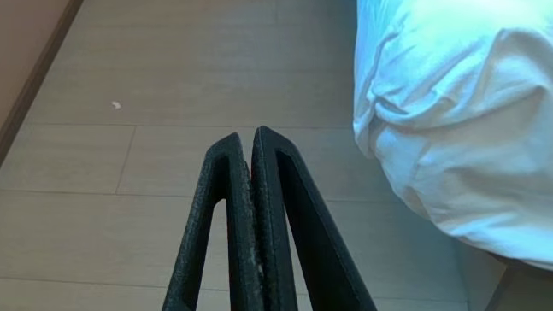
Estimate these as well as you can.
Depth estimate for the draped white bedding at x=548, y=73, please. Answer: About 18.2in from the camera.
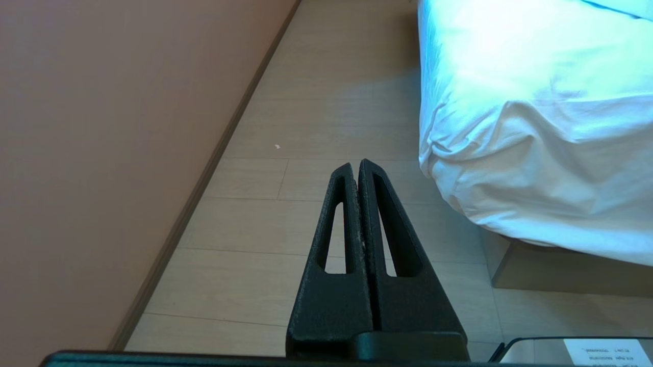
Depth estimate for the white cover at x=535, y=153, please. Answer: About 17.7in from the camera.
